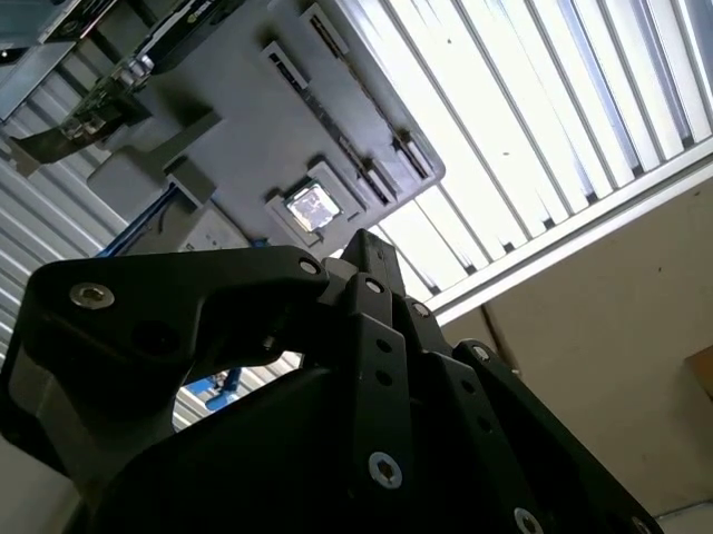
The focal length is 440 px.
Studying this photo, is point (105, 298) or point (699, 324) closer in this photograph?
point (105, 298)

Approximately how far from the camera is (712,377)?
4.206ft

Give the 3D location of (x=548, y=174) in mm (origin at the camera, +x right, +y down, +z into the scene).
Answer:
(161, -77, 365)

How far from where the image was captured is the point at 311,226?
0.369 metres

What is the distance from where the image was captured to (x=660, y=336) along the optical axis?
4.009 ft

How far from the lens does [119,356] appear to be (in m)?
0.066

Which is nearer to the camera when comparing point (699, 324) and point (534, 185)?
point (534, 185)

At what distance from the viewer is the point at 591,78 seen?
0.326 meters

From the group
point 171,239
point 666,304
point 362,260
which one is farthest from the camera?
point 666,304

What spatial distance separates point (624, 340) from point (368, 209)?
116.8cm

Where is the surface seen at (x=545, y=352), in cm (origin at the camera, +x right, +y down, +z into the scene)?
(55.1, 24.9, 127.4)

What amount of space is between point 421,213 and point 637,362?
1211 millimetres

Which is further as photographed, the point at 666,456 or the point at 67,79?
the point at 666,456

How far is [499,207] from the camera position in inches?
15.01

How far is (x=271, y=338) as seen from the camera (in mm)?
110

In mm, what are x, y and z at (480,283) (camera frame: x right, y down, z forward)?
(120, 16, 424)

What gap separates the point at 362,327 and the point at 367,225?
0.949 ft

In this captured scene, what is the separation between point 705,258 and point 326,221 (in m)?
1.166

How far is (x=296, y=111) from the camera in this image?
0.331 m

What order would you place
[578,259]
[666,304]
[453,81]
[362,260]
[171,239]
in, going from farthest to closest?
[666,304] > [578,259] > [453,81] > [171,239] > [362,260]

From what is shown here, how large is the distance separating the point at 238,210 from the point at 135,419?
319 millimetres

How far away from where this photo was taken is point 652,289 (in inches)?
45.06
